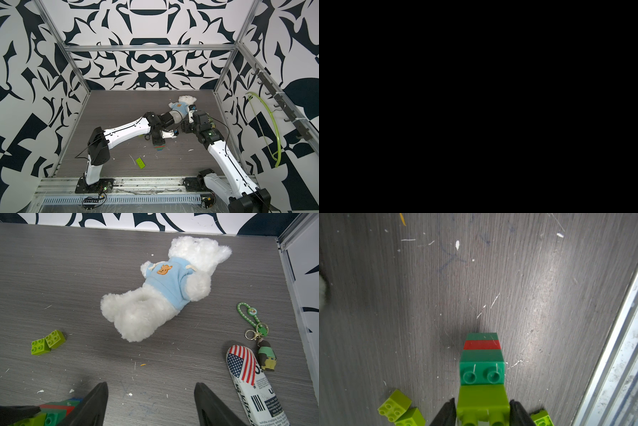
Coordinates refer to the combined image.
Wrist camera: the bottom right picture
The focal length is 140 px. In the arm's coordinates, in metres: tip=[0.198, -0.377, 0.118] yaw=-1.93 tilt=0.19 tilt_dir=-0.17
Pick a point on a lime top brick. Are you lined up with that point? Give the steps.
Lime top brick: at (481, 418)
Spot straight below the gripper: (479, 410)
Gap right in the image: about 0.002 m
Gap up in the image: about 0.007 m (measured in the arm's xy plane; from this camera angle, the point appears below the landing spot)
Image right, in the arm's axes = (cos(yaw), sin(yaw)) = (cos(-1.93), sin(-1.93)) = (-0.352, -0.936)
Image up, in the arm's axes = (-sin(yaw), cos(yaw)) = (0.936, -0.352)
Move = gap right * image right + gap up * image up = 0.002 * (-0.352, -0.936) + 0.007 * (0.936, -0.352) = (0.006, -0.004) m
Goal = tip + move = (0.198, -0.377) + (0.006, -0.004) = (0.204, -0.381) m
Length of the move = sqrt(0.006^2 + (-0.004)^2) = 0.007 m
Lined up (within 0.02 m)? 0.007 < 0.02, so yes
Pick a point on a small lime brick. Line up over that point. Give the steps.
Small lime brick: at (542, 421)
Spot straight below the gripper: (479, 410)
Gap right in the image: about 0.095 m
Gap up in the image: about -0.115 m
Image right, in the arm's axes = (cos(yaw), sin(yaw)) = (cos(-1.93), sin(-1.93)) = (-0.352, -0.936)
Image up, in the arm's axes = (-sin(yaw), cos(yaw)) = (0.936, -0.352)
Move = gap right * image right + gap up * image up = 0.095 * (-0.352, -0.936) + (-0.115) * (0.936, -0.352) = (-0.141, -0.048) m
Goal = tip + move = (0.198, -0.377) + (-0.141, -0.048) = (0.057, -0.425) m
Length of the move = sqrt((-0.141)^2 + (-0.048)^2) = 0.149 m
Lined up already (within 0.02 m)? 0.149 >= 0.02, so no
